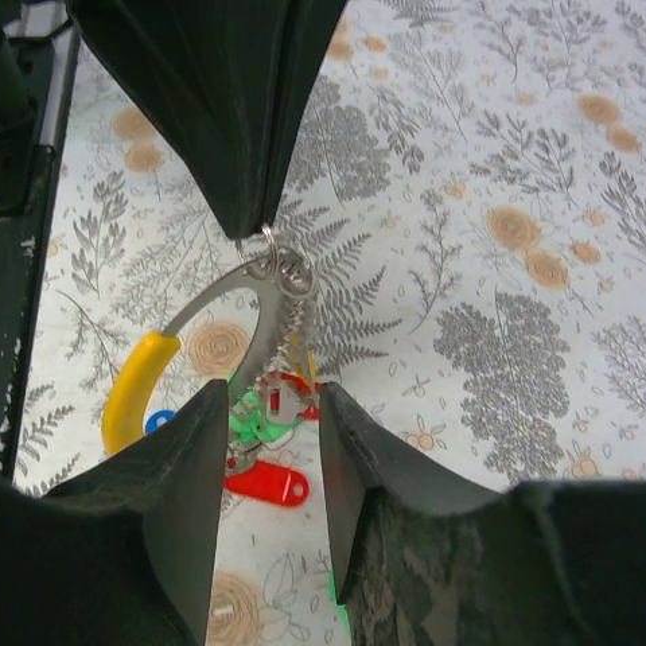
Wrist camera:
As the camera sees it, on which side, left or right, is the red-tagged key @ 272,483 free to be touched without a sideways swipe also catching the yellow segment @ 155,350?
Answer: Right.
If a marble started at the yellow segment and rolled straight toward the left edge of the photo, would it cross the photo's centre line?
Answer: No.
Turning the photo upside down by spinning it 180 degrees, on which side would the cloth @ 493,191 appear, left or right?
Answer: Left.
To spot the cloth @ 493,191 near the beginning of an edge-to-edge sweep of the photo, should the sweep begin at the left or right edge?
Answer: Right.
